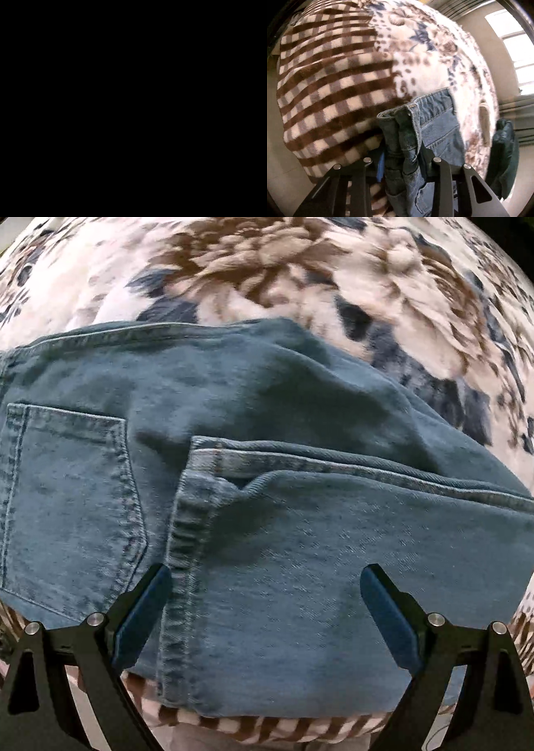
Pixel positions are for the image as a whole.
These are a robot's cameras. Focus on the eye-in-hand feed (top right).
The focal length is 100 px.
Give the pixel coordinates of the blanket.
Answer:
(337, 80)

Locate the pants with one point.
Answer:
[435, 121]

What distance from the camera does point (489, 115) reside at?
0.377m

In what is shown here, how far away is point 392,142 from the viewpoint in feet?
0.336
